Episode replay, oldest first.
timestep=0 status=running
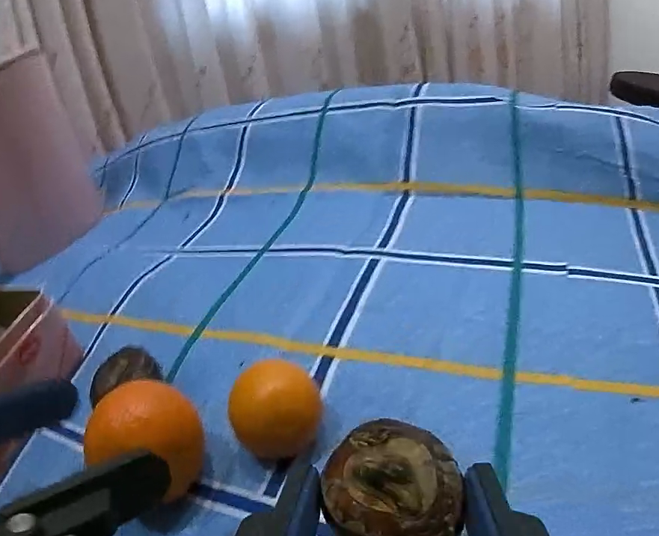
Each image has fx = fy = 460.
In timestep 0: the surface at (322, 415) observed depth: 0.170 metres
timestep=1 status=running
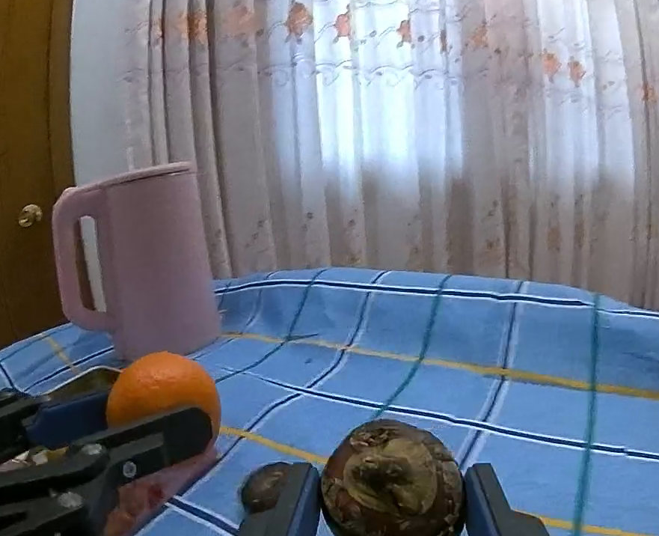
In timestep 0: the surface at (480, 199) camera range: 0.289 metres
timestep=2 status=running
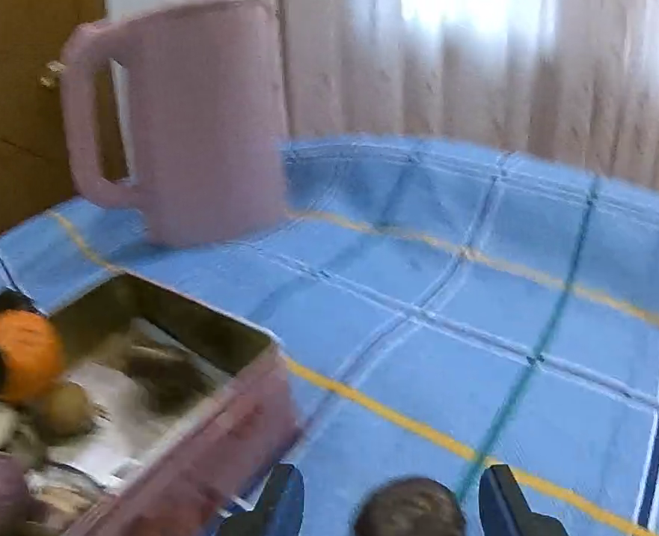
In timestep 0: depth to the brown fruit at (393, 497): 0.098 metres
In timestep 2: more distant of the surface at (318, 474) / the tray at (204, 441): the surface at (318, 474)
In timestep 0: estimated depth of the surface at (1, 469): 0.179 metres
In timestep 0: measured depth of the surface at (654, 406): 0.135 metres
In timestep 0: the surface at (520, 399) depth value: 0.155 metres
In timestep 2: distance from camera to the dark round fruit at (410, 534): 0.128 metres
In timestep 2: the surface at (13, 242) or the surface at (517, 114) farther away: the surface at (517, 114)
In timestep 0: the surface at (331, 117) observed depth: 0.366 metres
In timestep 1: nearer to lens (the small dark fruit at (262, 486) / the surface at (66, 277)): the small dark fruit at (262, 486)
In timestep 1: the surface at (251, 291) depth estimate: 0.583 metres
